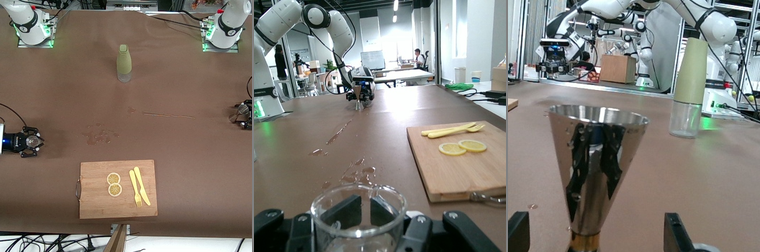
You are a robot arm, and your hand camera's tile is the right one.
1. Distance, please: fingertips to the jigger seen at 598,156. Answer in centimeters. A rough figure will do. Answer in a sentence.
Measured at the fingertips, my distance to the jigger seen at 598,156 is 7 centimeters.
